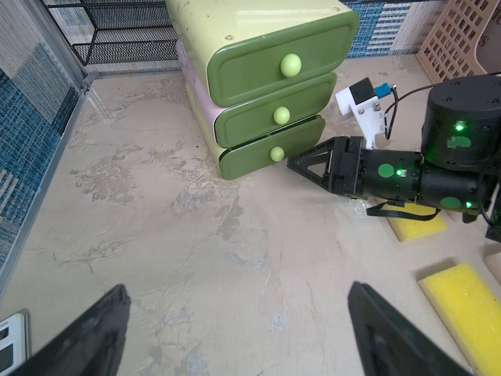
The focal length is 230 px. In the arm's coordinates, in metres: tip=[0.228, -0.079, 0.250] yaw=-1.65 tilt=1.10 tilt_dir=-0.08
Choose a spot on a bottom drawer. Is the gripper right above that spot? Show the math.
Bottom drawer: pixel (238, 160)
Going straight down, the gripper lands at: (242, 329)
Offset right in the image ≈ -0.007 m
Offset up in the image ≈ 0.212 m
Image right, in the arm's axes = (cos(yaw), sin(yaw)) = (cos(-1.65), sin(-1.65)) = (-0.079, -0.997)
Image up, in the arm's axes = (-sin(yaw), cos(yaw)) = (0.997, -0.079)
Move = offset right × image right + offset up × image up = -0.007 × (-0.079, -0.997) + 0.212 × (0.997, -0.079) = (0.212, -0.010) m
New position = tip + move = (0.228, -0.079) + (0.212, -0.010) = (0.440, -0.089) m
Length of the move = √(0.212² + (-0.010)²) = 0.212 m
Lined up (within 0.02 m)? 0.212 ≥ 0.02, so no
